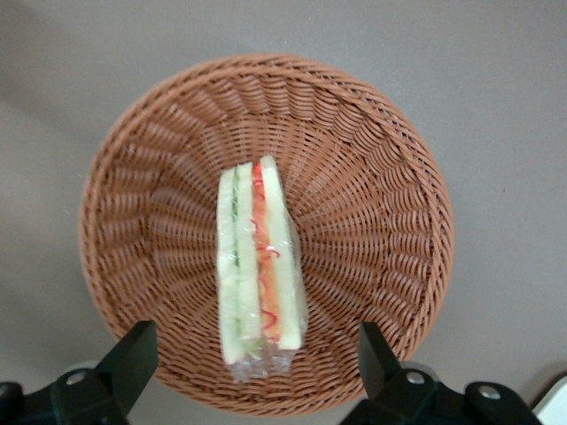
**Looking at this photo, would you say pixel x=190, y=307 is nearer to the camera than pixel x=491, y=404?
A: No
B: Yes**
A: No

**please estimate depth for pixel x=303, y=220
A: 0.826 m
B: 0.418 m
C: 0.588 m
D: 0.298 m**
D: 0.298 m

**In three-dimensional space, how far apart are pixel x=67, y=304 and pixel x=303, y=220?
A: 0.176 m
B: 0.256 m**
B: 0.256 m

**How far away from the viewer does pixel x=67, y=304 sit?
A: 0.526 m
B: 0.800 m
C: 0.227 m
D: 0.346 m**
D: 0.346 m

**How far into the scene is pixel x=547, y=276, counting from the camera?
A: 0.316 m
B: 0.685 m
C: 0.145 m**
A: 0.316 m

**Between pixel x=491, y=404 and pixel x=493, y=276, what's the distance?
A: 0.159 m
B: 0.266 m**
B: 0.266 m

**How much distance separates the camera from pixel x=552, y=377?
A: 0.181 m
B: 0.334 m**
B: 0.334 m

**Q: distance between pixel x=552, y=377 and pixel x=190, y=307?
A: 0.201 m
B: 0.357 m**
B: 0.357 m

